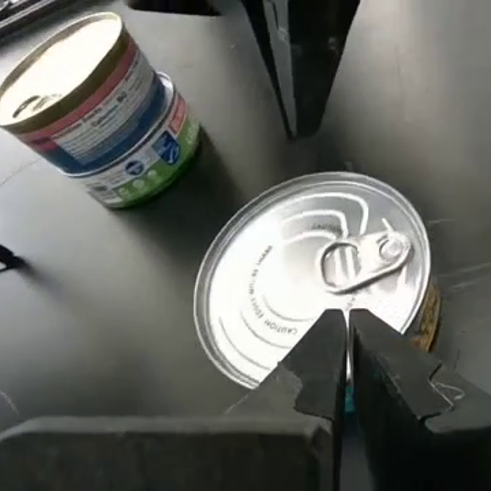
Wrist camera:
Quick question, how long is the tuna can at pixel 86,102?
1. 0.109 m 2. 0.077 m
1
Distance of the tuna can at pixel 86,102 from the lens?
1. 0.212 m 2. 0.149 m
1
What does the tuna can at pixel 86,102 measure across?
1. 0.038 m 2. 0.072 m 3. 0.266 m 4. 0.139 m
2
